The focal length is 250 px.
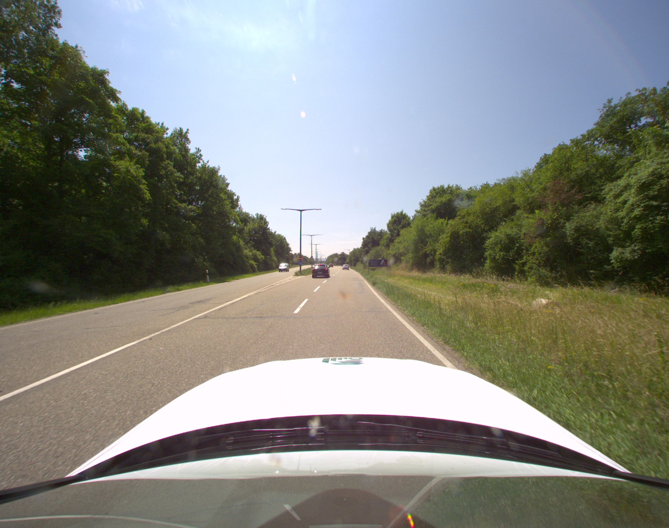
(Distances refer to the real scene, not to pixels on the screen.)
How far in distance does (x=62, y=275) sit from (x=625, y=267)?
29.7 metres

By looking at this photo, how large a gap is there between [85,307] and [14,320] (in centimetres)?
222

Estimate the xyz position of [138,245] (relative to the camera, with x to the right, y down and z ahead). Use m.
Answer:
(-15.24, -1.26, 19.05)

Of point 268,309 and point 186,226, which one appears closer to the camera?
point 268,309

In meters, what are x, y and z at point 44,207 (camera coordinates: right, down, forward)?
(-18.98, -3.50, 16.11)

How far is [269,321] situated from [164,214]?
85.2 feet

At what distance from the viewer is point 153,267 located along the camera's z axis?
20.9 metres

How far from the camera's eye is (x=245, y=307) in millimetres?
8966

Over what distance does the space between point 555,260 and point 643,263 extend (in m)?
4.55

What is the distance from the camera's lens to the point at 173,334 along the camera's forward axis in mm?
5709

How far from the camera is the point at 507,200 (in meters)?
24.5

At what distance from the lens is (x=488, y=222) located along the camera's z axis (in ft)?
76.9

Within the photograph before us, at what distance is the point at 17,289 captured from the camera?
1075cm

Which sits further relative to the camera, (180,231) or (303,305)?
(180,231)

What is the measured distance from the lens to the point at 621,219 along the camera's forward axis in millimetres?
12005

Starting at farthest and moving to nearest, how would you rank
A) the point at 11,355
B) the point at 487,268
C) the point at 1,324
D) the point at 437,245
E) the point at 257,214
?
the point at 257,214 → the point at 437,245 → the point at 487,268 → the point at 1,324 → the point at 11,355

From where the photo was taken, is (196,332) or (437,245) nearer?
(196,332)

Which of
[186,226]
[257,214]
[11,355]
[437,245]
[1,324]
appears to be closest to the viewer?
[11,355]

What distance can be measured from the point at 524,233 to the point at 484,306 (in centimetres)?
1722

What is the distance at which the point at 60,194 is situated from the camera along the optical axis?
14351mm

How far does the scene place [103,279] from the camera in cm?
1565

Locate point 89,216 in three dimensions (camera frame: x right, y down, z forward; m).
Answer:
(-14.37, -2.60, 14.40)

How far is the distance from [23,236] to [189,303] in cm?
1078
